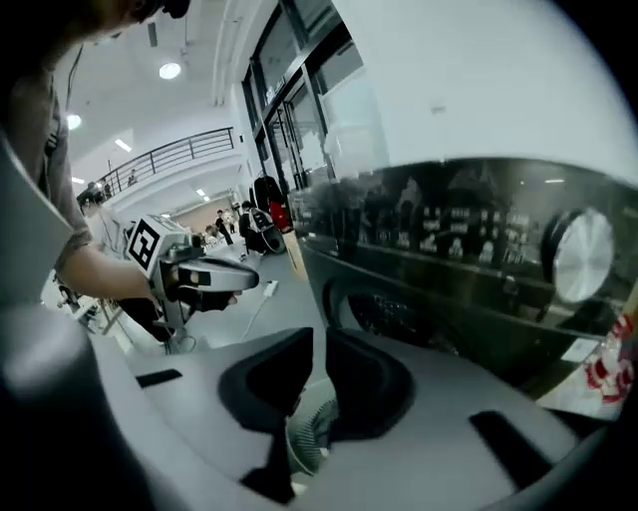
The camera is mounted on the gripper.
**Question:** Which is the more faraway one, the spot at pixel <387, 175> or the spot at pixel <258, 268>?
**Answer:** My answer is the spot at pixel <258, 268>.

**Question:** How far off is the spot at pixel <377, 273> from the spot at pixel <387, 175>? Use inches.
**Answer:** approx 5.0 in

**Question:** From where this photo was taken, how far away is the spot at pixel <377, 273>? Use inches.
**Answer:** 7.9 in.

